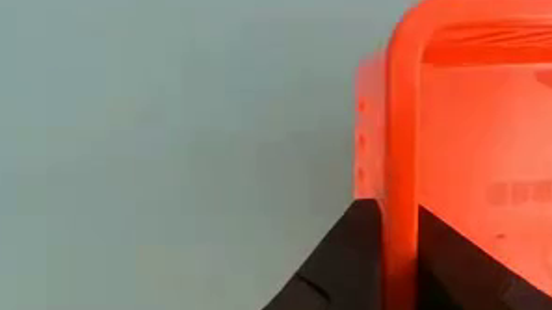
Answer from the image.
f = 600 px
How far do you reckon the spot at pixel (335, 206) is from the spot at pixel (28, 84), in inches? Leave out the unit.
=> 4.1
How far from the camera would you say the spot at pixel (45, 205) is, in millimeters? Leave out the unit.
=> 200
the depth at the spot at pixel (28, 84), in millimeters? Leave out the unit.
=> 199
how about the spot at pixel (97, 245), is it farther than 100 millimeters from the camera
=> Yes
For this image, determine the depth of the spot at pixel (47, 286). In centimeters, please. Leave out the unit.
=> 20.1
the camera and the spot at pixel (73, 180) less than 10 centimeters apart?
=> No
